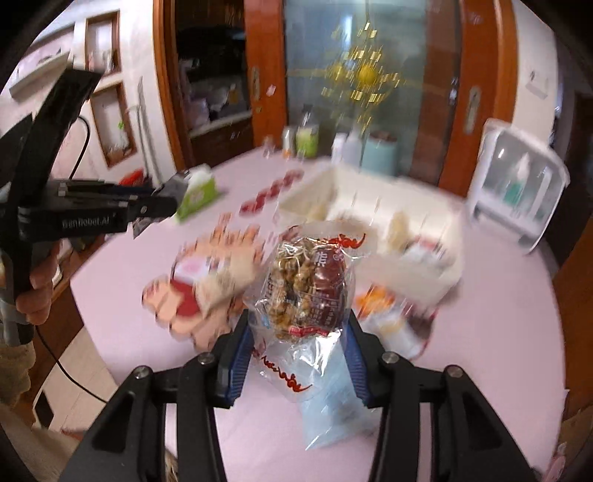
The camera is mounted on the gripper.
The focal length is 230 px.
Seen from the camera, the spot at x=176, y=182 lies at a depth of 17.2 cm.
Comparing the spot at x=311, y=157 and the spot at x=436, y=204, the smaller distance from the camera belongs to the spot at x=436, y=204.
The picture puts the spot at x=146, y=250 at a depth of 44.3 cm.
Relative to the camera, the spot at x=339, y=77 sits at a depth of 58.7 cm.
